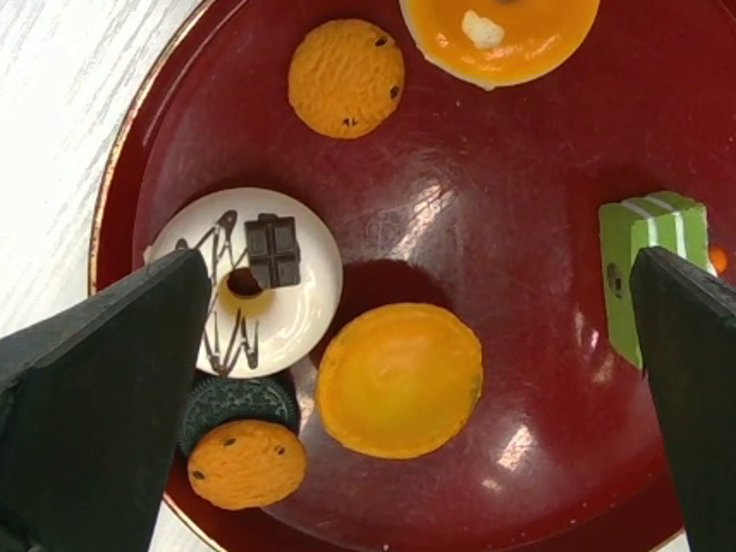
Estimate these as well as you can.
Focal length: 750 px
Query: Moving the dark red tray @ (x=686, y=107) away from the photo's centre by pushing: which side is the pusher on, left or right?
Result: left
Query: Hit the dark red tray @ (x=686, y=107) sideways toward the nearest side edge of the frame. Which way is that, left or right?
Result: right
